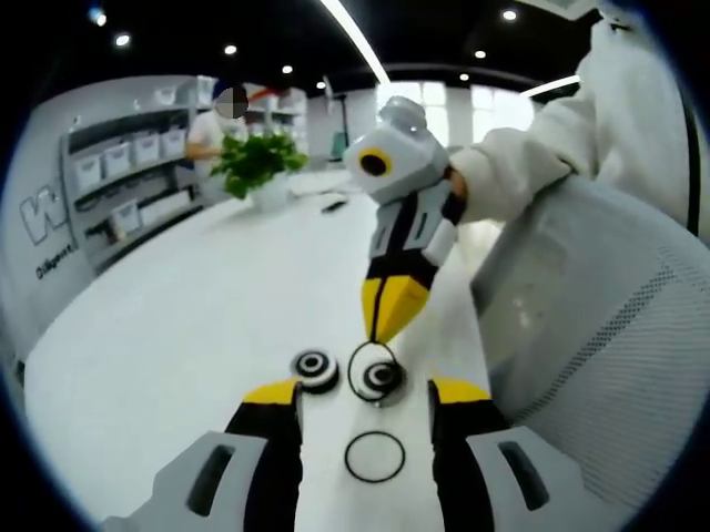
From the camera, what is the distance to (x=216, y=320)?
274 millimetres

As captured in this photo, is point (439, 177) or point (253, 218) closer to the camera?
point (439, 177)

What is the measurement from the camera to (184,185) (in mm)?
2116

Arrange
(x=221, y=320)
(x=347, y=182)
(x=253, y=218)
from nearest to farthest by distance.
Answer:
(x=221, y=320), (x=253, y=218), (x=347, y=182)

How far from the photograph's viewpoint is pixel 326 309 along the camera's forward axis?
285 millimetres

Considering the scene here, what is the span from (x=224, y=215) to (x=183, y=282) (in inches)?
22.68

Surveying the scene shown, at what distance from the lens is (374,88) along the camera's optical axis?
3.838m

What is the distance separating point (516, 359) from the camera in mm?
211

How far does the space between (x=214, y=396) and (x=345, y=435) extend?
0.437ft

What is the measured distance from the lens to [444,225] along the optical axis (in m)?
0.156

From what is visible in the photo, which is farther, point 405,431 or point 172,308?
point 172,308

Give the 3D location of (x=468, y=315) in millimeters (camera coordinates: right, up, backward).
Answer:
(127, -51, -253)

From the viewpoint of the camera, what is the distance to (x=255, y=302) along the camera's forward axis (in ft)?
1.011

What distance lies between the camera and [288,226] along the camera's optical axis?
589mm

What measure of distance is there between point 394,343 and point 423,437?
105mm

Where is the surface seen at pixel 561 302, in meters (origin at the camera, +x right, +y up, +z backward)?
(0.194, -0.029, -0.164)

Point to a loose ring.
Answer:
[376,454]

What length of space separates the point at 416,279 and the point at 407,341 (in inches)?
3.93
